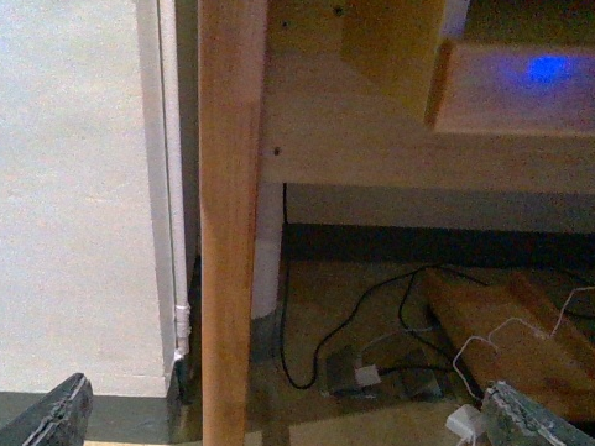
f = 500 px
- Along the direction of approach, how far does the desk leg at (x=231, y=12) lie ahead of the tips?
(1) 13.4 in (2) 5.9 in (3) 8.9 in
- 3
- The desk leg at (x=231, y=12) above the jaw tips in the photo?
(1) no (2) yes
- 2
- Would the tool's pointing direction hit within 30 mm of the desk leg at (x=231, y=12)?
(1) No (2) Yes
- 1
